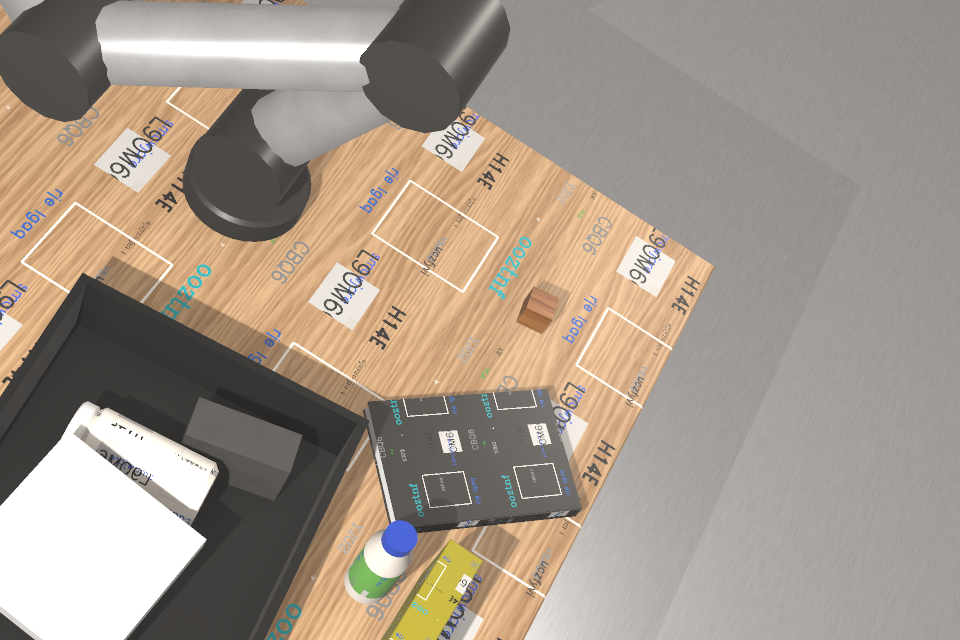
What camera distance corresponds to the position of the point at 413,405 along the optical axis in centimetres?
161.1

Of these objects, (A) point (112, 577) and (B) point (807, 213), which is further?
(B) point (807, 213)

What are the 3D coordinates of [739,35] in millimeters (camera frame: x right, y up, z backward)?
(521, 571, -3233)

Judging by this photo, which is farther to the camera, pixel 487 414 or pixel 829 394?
pixel 829 394

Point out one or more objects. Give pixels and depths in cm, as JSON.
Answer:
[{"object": "book", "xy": [471, 460], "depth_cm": 160.2}]

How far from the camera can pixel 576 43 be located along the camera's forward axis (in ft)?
10.054

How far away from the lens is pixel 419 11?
139.3 cm

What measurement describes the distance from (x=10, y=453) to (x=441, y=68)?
52.4 cm

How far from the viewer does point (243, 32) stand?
4.625ft

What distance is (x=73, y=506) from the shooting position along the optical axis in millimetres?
1370

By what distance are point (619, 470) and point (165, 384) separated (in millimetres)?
1196

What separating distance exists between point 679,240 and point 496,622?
1.466m

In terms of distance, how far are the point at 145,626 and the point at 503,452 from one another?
1.311 feet

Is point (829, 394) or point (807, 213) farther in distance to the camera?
point (807, 213)

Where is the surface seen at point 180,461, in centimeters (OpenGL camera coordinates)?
(-26.7, -12.6, -143.9)

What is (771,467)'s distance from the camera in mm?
2712

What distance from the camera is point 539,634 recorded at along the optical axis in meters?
2.407

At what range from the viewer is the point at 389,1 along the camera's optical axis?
2.955 meters
